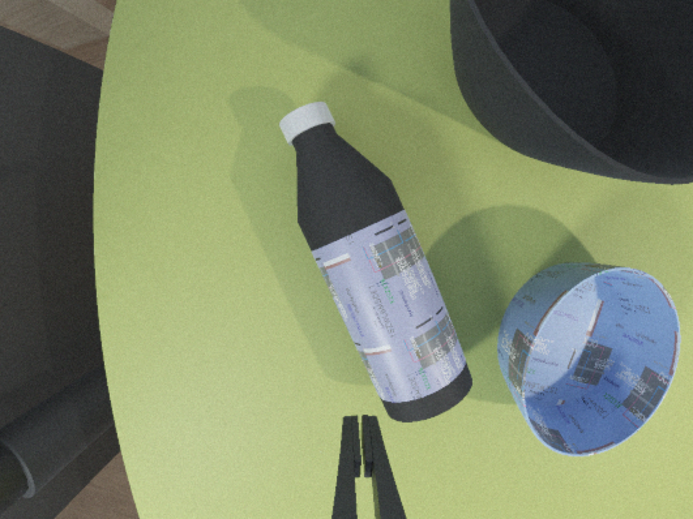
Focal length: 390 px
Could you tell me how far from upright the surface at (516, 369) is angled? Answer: 3 degrees
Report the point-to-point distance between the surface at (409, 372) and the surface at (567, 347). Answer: 5.5 inches
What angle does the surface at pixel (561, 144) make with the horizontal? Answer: 84 degrees
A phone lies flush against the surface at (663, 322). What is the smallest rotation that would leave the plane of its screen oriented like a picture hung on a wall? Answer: 3 degrees
